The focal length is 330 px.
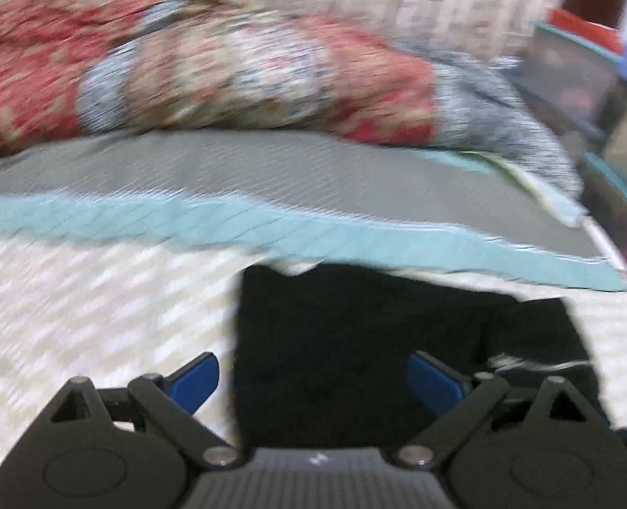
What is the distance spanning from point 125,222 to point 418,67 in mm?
576

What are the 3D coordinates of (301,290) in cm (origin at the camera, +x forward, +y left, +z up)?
(29.7, 1.0, -3.3)

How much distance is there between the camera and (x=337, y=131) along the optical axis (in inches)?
21.75

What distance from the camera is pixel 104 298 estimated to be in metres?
0.247

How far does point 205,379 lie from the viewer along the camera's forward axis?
116 mm

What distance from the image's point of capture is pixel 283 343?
0.839ft

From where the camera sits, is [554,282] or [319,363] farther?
[554,282]

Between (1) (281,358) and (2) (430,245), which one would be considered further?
(2) (430,245)

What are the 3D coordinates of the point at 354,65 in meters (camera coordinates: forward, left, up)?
(0.496, -0.069, 0.324)

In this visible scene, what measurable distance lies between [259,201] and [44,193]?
0.989 feet

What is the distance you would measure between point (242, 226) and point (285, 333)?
143 mm

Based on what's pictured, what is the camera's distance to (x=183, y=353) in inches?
9.17

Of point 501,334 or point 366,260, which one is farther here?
point 366,260

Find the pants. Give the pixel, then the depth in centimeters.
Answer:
(354, 352), 25.9 centimeters

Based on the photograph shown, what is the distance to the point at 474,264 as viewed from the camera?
1.270 feet

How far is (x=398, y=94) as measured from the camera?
53.3cm

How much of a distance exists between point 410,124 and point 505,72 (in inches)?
37.65

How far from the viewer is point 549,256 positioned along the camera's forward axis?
1.528 ft
